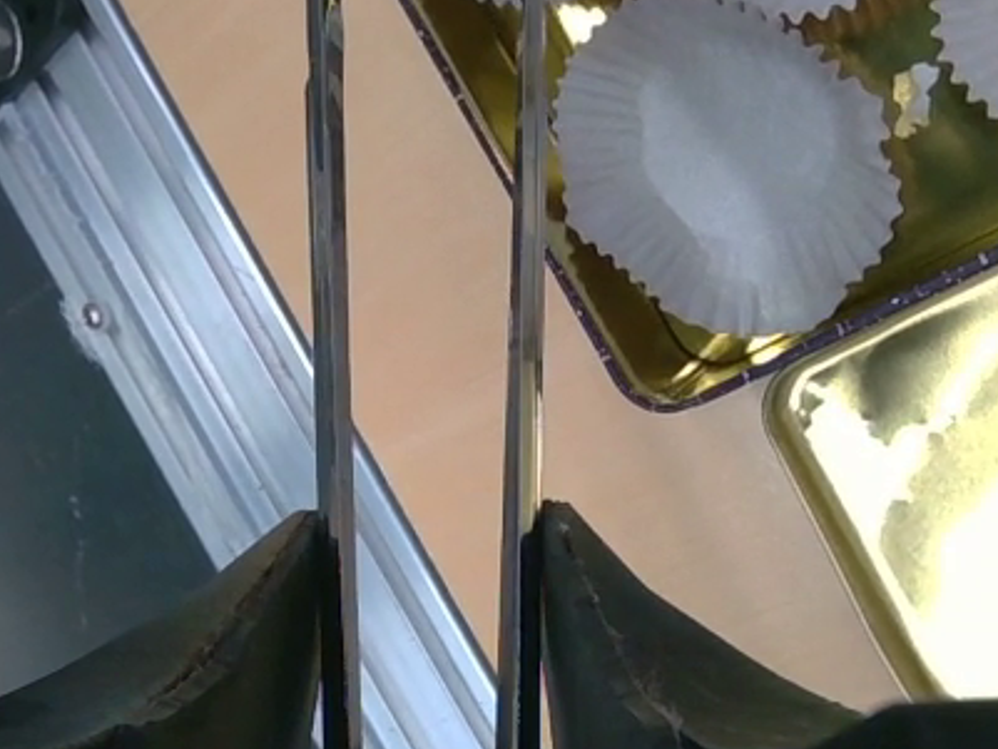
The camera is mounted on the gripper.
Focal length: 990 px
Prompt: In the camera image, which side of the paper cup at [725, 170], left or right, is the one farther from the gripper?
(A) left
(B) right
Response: (B) right

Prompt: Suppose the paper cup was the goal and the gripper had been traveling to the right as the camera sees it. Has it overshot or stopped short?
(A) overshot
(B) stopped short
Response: (B) stopped short

